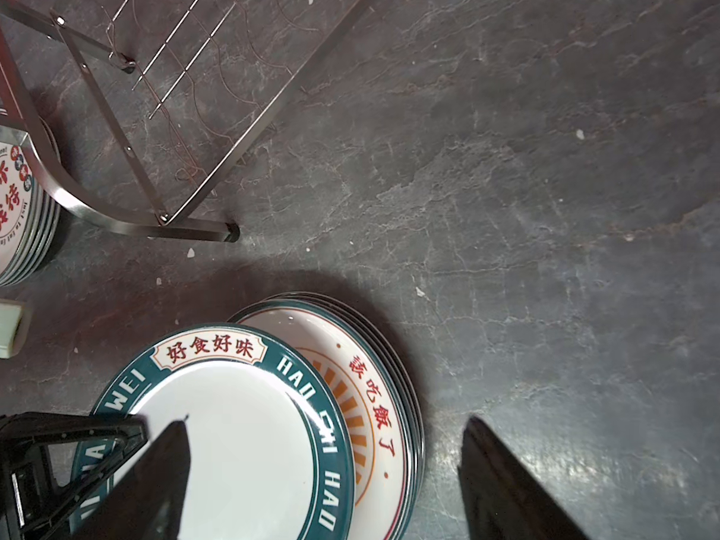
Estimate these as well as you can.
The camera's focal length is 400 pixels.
sideways move needed to align with the plate at (269, 497)?
Options: 3 centimetres right | 3 centimetres left

3 centimetres left

To center the gripper's aim on the plate at (269, 497), which vertical direction in the camera picture?
Options: down | up

down

